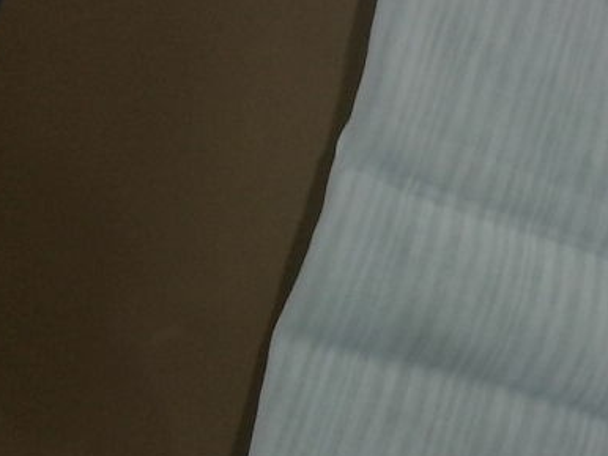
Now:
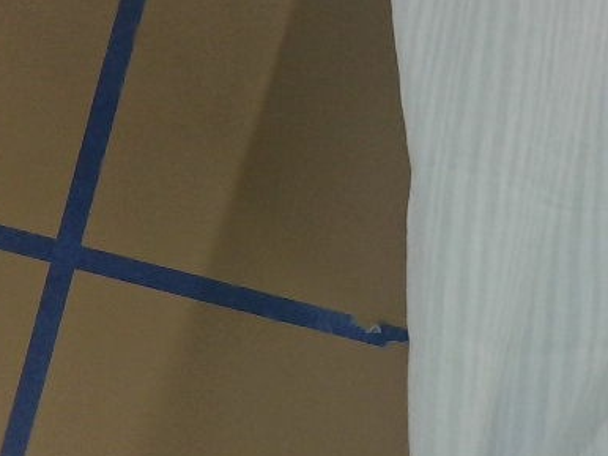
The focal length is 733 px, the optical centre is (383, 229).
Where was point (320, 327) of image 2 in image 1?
out of view
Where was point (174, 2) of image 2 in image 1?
[0, 130]
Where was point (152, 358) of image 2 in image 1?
out of view
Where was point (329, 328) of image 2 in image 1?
out of view
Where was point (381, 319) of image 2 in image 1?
out of view
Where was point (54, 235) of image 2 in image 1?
out of view
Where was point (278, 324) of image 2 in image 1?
out of view
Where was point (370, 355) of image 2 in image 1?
out of view
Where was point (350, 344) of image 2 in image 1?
out of view
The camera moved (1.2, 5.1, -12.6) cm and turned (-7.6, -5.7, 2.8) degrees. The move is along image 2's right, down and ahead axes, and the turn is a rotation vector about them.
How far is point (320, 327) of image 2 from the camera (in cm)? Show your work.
Same point in image 1: out of view, so can't triangulate
Estimated depth ≈ 30.9 cm
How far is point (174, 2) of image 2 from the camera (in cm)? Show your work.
Same point in image 1: (0, 130)
Lens distortion: small
With the camera's turn undone = (0, 130) rotated by (7.6, 5.7, -2.8) degrees = (74, 52)
Parallax in x = 74 - 174 = -100 px
Pixels from centre = 74 - 383 = -309 px
Depth = (focal length · move right - pixels from centre · move ahead) / parallax = (733 · 1.2 - (-309) · (-12.6)) / (-100) = (879.6 - 3893.4) / (-100) = -3013.8 / (-100) = 30.1 cm
